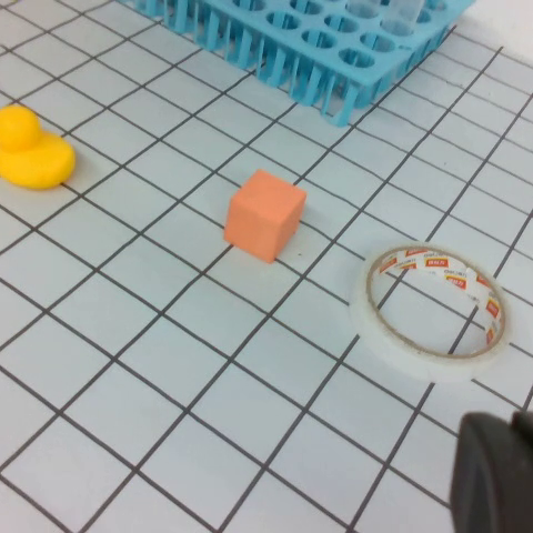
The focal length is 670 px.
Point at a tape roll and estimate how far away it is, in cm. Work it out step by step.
Pixel: (431, 312)
Edge pixels: (358, 277), (502, 349)
Span in pixels = sqrt((502 - 358)^2 + (349 - 277)^2) = 161 px
Actual span ≈ 9.1 cm
Depth = focal length * actual span / span in pixels = 670 * 9.1 / 161 = 37.9 cm
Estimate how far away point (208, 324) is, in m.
0.39
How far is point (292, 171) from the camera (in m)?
0.48
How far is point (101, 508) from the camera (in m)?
0.31
